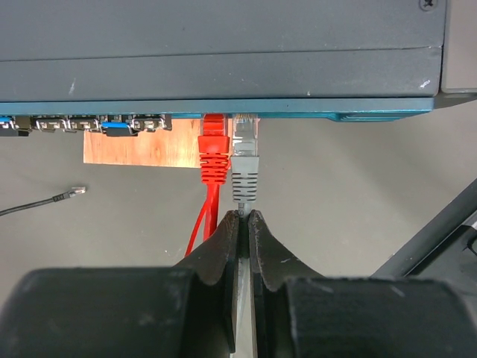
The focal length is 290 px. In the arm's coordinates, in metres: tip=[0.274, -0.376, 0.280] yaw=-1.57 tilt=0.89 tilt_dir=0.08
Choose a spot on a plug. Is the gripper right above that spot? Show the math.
Plug: pixel (214, 149)
Going straight down, the gripper lands at: (264, 195)
Offset right in the image ~ -0.011 m
Offset up in the image ~ 0.033 m
Image right, in the arm's axes = (cos(yaw), sin(yaw)) = (cos(-1.57), sin(-1.57)) = (0.001, -1.000)
Image up, in the arm's axes = (-sin(yaw), cos(yaw)) = (1.000, 0.001)
Move = offset right * image right + offset up * image up = -0.011 * (0.001, -1.000) + 0.033 * (1.000, 0.001) = (0.033, 0.011) m
New position = tip + move = (0.274, -0.376) + (0.033, 0.011) = (0.307, -0.365) m
Distance to move = sqrt(0.033**2 + 0.011**2) = 0.035 m
Lined up (within 0.02 m)? 0.035 >= 0.02, so no
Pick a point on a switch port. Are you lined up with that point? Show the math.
Switch port: pixel (214, 107)
Going straight down, the gripper lands at: (264, 195)
Offset right in the image ~ -0.006 m
Offset up in the image ~ 0.046 m
Image right, in the arm's axes = (cos(yaw), sin(yaw)) = (cos(-1.57), sin(-1.57)) = (0.001, -1.000)
Image up, in the arm's axes = (-sin(yaw), cos(yaw)) = (1.000, 0.001)
Move = offset right * image right + offset up * image up = -0.006 * (0.001, -1.000) + 0.046 * (1.000, 0.001) = (0.046, 0.006) m
New position = tip + move = (0.274, -0.376) + (0.046, 0.006) = (0.320, -0.370) m
Distance to move = sqrt(0.046**2 + 0.006**2) = 0.046 m
Lined up (within 0.02 m)? 0.046 >= 0.02, so no
